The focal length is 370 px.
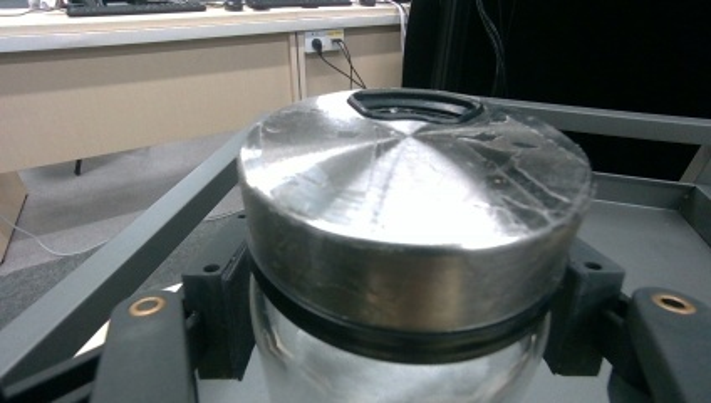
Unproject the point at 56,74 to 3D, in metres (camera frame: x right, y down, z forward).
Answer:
(-0.944, -0.402, 1.140)

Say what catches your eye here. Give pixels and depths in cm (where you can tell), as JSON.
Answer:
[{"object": "glass jar", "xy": [403, 370]}, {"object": "brushed metal lid", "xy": [411, 202], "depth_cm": 5.4}]

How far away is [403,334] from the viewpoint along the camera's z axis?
5.5cm

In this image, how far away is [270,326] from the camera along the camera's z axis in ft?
0.226

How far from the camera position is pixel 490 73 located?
1142mm

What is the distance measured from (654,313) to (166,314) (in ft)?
0.275

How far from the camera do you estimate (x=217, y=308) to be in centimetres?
7.1

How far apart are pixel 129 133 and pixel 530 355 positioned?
1.529 metres

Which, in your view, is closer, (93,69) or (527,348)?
(527,348)

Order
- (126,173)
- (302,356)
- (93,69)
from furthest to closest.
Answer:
1. (126,173)
2. (93,69)
3. (302,356)

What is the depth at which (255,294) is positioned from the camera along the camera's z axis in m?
0.074

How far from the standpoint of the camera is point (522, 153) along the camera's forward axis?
0.217 feet

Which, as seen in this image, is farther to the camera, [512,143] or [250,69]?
[250,69]

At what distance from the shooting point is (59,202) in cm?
149.8

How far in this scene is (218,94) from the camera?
1.390 metres

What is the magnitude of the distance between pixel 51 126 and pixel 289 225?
1534 mm

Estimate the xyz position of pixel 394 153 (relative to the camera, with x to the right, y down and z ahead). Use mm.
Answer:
(7, -9, 64)

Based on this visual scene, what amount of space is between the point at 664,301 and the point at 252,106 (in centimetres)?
154.0
